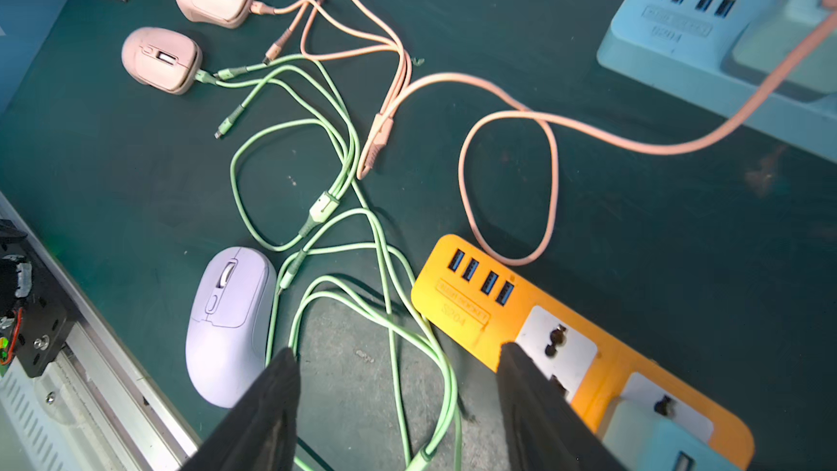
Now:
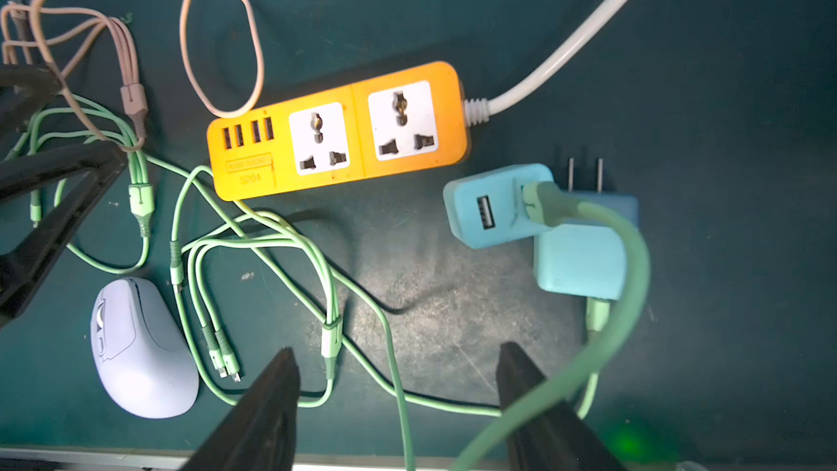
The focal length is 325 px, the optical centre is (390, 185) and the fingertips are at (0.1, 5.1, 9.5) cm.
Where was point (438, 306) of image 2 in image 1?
out of view
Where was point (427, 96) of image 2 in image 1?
[705, 431]
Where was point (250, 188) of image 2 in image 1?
[446, 322]
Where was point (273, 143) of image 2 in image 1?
[499, 309]
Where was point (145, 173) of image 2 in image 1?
[343, 191]
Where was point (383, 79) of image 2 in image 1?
[659, 371]
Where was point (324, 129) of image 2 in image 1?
[561, 350]
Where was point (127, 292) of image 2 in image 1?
[259, 274]
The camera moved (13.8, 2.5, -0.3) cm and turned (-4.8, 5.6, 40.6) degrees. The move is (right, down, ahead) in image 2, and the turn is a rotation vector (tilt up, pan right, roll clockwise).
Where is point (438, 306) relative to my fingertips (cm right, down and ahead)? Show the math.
Match in image 1: out of view, so can't triangulate
Estimated depth ≈ 20.4 cm
Right of the camera ≈ 3.1 cm
Down from the camera ≈ 7.1 cm
From the fingertips = (right, down, depth) - fingertips = (3.1, 7.1, 20.4) - (0.1, 5.1, 9.5) = (3.0, 2.0, 10.9) cm
Between the fingers? no
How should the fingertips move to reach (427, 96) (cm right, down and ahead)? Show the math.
Match in image 1: (705, 431)
Lens distortion: small
Without the rotation = (705, 431) rotated by (4.8, -5.6, -40.6) degrees = (706, 155)
Disparity in x = 706 - 427 = 279 px
Pixels from centre = 706 - 390 = 316 px
Depth = (focal length × move right - pixels from centre × move ahead) / disparity = (325 × 13.8 - 316 × (-0.3)) / 279 = (4485 - (-94.8)) / 279 = 4579.8 / 279 = 16.4 cm
Right of the camera ≈ 1.9 cm
Down from the camera ≈ -4.2 cm
From the fingertips = (right, down, depth) - fingertips = (1.9, -4.2, 16.4) - (0.1, 5.1, 9.5) = (1.8, -9.3, 6.9) cm
Between the fingers? no
